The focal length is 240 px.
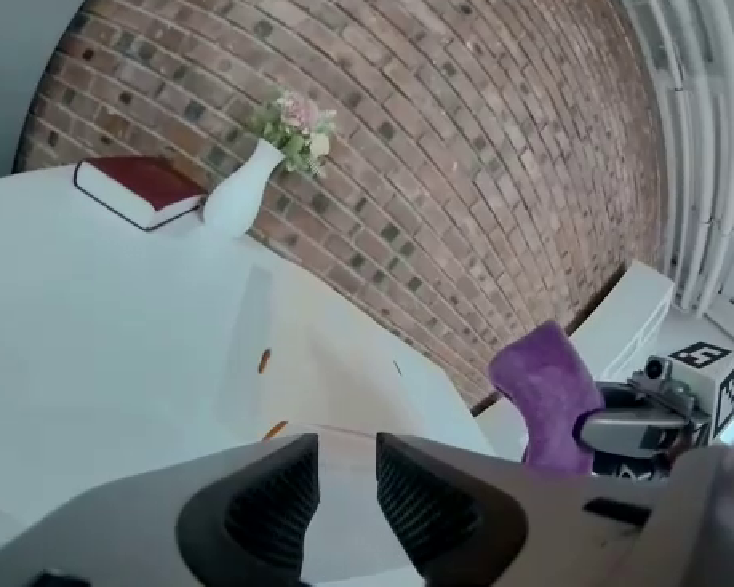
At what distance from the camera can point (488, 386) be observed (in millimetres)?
1244

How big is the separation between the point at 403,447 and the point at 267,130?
0.54 metres

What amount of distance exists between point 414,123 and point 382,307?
1.767 ft

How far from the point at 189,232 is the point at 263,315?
8.43 inches

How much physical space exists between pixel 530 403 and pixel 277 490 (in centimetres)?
17.2

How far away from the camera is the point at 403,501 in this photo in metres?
0.08

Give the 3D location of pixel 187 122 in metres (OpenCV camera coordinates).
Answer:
(-0.397, -0.403, 0.415)

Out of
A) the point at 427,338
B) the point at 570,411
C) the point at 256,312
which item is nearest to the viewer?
the point at 570,411

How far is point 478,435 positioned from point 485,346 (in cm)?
46.6

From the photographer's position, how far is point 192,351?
216mm

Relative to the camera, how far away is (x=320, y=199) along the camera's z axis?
586 millimetres

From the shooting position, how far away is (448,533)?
0.05 meters

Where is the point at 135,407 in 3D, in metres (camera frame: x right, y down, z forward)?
(-0.182, 0.086, 0.130)

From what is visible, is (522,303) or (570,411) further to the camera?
(522,303)

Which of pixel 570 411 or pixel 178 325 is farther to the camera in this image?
pixel 178 325

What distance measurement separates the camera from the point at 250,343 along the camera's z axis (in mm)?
295

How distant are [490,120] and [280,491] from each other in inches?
34.06

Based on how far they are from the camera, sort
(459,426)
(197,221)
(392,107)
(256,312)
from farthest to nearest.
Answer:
(459,426)
(392,107)
(197,221)
(256,312)

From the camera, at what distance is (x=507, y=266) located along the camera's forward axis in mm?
857

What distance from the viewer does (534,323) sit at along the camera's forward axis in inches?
42.87

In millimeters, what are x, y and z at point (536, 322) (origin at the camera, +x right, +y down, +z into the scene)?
(854, 130, 1087)

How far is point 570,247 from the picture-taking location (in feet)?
2.98
